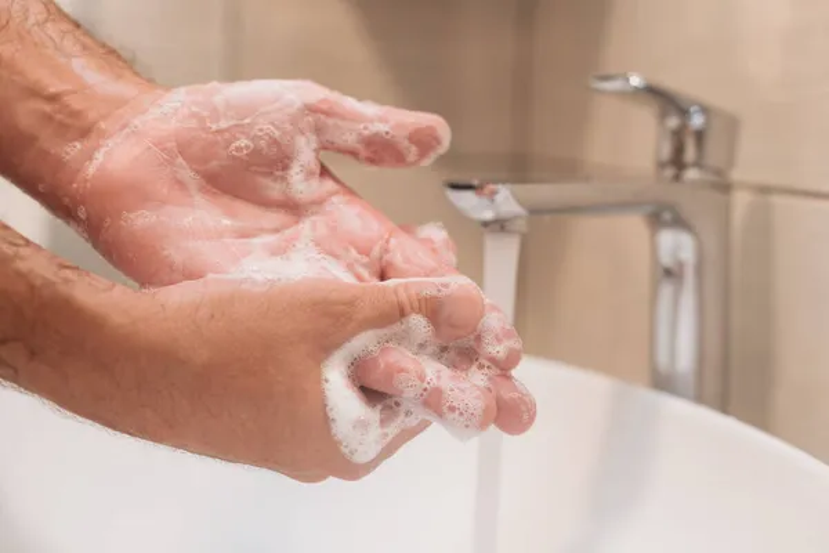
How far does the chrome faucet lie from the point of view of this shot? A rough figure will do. approximately 804 mm
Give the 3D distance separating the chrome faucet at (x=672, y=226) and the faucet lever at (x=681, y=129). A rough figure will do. approximately 63 mm
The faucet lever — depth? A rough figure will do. approximately 828 mm
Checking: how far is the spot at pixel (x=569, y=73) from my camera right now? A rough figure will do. approximately 1093 mm
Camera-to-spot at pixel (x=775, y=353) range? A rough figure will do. approximately 805 mm
